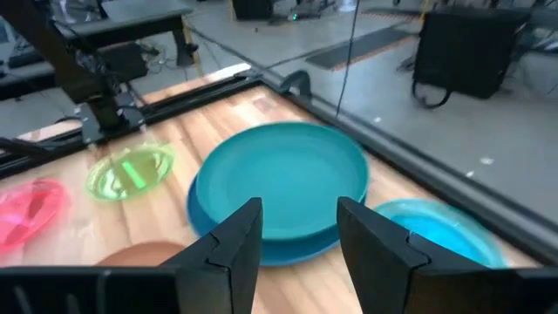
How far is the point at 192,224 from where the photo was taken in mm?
386

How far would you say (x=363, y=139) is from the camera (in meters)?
0.49

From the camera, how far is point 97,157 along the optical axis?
56.2 centimetres

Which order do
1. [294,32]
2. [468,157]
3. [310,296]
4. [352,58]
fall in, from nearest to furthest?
1. [310,296]
2. [468,157]
3. [352,58]
4. [294,32]

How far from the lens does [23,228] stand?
43.1 cm

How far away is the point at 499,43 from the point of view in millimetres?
1814

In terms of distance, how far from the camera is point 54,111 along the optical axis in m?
2.31

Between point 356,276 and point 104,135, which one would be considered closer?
point 356,276

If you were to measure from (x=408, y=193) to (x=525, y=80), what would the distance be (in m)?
2.56

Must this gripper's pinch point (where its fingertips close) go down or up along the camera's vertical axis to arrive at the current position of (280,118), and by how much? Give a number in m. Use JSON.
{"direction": "up", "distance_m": 0.106}

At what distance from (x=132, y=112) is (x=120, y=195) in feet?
0.79

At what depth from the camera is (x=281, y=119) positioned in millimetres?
605

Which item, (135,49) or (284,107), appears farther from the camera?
(135,49)

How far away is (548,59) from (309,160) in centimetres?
306.0

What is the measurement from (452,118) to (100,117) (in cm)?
205.8

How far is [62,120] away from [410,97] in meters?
2.21

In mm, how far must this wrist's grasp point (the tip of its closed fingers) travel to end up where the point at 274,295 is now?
247

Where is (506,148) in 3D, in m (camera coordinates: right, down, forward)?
(1.331, -0.060, 1.624)

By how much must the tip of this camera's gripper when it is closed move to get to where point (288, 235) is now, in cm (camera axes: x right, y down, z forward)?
(0.4, 7.3, 23.4)

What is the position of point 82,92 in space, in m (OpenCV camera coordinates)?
(-0.368, -0.127, 0.533)

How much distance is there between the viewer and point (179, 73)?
308.4 cm

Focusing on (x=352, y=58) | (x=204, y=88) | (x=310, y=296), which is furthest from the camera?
(x=352, y=58)

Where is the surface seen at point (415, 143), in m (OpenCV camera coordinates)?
(0.867, -0.097, 1.758)

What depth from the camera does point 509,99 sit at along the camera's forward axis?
200.7cm

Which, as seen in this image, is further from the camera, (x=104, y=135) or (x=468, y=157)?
(x=468, y=157)

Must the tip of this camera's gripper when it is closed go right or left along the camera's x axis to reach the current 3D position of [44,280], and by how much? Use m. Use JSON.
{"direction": "left", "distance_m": 0.039}

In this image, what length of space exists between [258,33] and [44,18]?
385.0 centimetres
